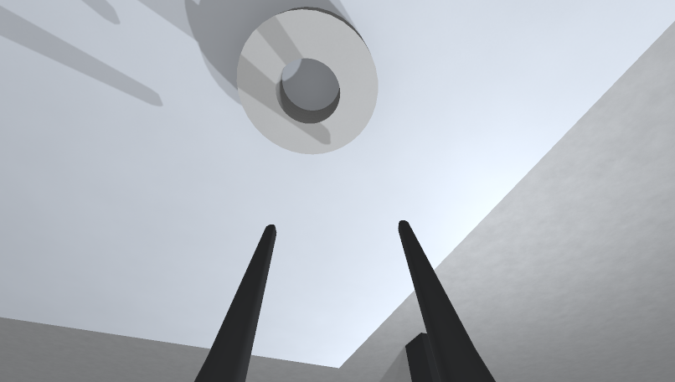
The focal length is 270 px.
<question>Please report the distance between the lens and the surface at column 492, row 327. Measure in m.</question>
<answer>1.631 meters</answer>
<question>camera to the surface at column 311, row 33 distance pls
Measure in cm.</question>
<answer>11.6 centimeters</answer>
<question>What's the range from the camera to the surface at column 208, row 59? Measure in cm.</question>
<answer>13.9 centimeters</answer>
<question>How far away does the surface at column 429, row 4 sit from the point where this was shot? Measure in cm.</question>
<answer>12.5 centimeters</answer>
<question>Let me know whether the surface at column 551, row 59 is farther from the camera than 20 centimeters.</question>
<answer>No</answer>
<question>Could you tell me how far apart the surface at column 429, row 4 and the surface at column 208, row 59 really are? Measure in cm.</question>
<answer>11.4 centimeters</answer>
